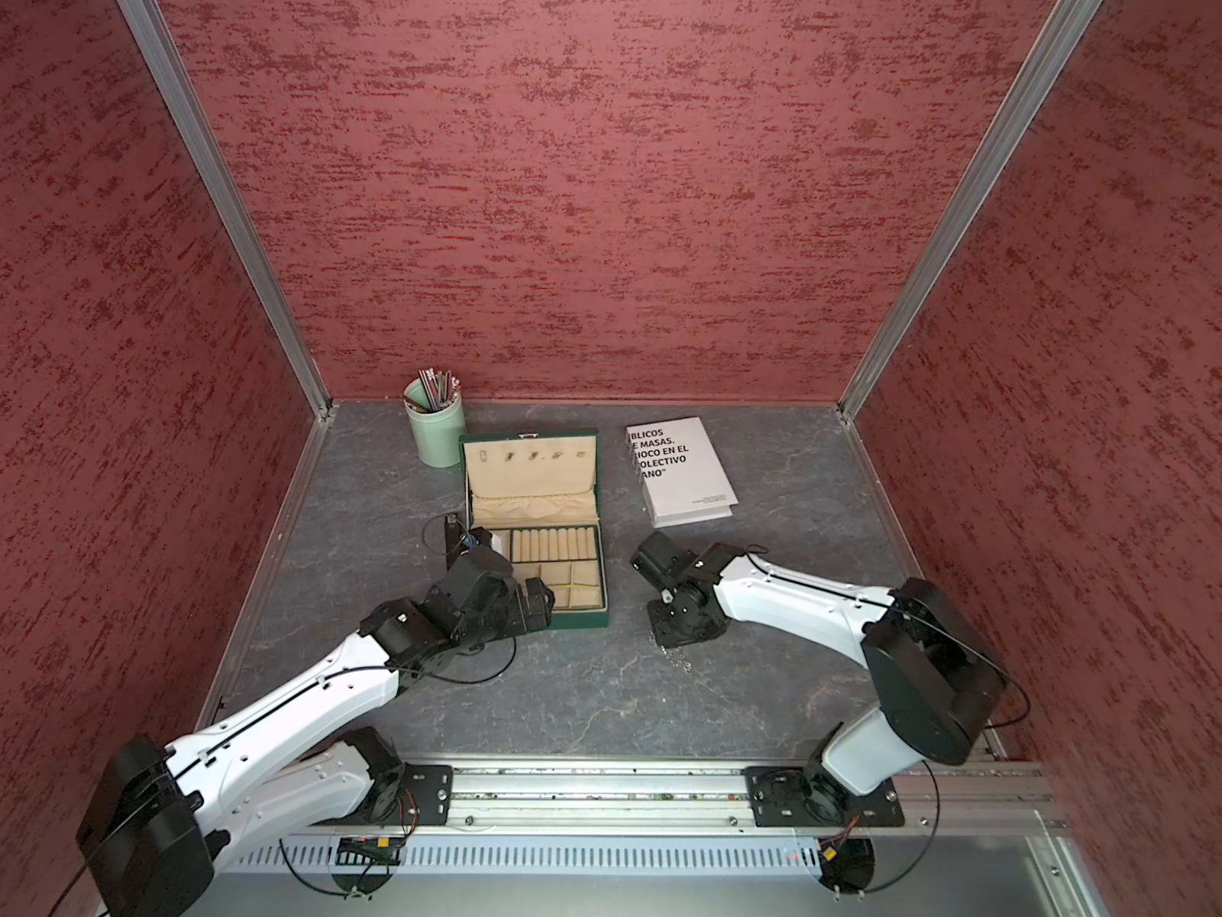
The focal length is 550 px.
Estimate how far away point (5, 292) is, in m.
0.556
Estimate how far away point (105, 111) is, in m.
0.679
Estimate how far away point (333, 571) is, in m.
0.974
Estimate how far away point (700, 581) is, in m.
0.632
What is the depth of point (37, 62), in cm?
58.2
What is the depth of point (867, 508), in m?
1.072
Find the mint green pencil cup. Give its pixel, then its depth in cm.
(439, 434), 103.2 cm
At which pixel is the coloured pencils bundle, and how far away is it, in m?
(440, 388), 1.061 m
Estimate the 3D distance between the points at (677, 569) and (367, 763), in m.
0.436
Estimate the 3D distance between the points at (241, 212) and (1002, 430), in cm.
126.1
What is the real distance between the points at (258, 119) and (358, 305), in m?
0.331
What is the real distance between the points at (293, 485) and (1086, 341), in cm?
132.6
